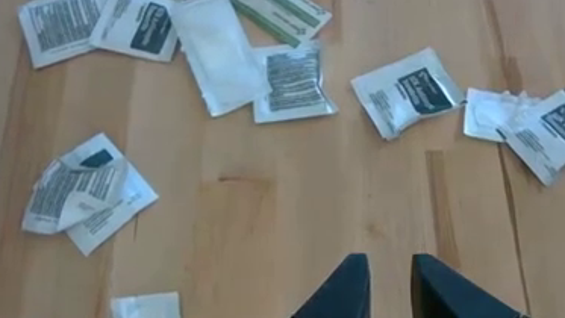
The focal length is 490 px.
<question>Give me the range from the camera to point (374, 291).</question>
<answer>25.4 cm, roughly.</answer>
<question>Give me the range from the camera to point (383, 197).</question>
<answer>27.6 cm, roughly.</answer>
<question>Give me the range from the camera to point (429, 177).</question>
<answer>27.7 cm, roughly.</answer>
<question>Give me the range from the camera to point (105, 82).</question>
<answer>33.2 cm, roughly.</answer>
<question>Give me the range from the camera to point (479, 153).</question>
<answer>28.0 cm, roughly.</answer>
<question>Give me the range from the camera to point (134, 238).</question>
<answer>28.4 cm, roughly.</answer>
